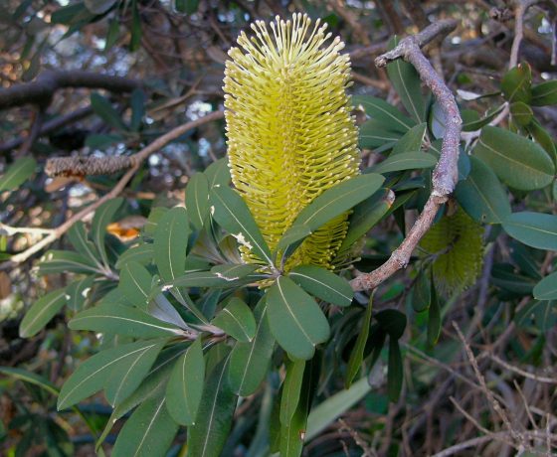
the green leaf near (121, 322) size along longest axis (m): 0.06
